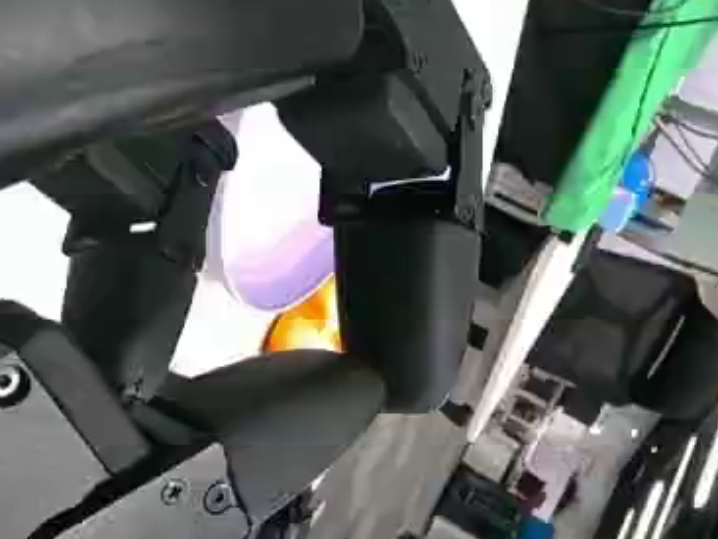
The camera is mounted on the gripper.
How far off is the point at 642,196 from whoever took this picture? Reply in plain English.
=> 4.8 feet or so.
The point at 497,171 or the point at 681,102: which one is nearer the camera? Reply in plain English.
=> The closer one is the point at 497,171.
Give me the direct distance from the point at 681,102 to the point at 497,171. Reply in plain English.
=> 2.1 feet or so.
The point at 473,518 further away than the point at 685,32? (Y/N)
=> Y.
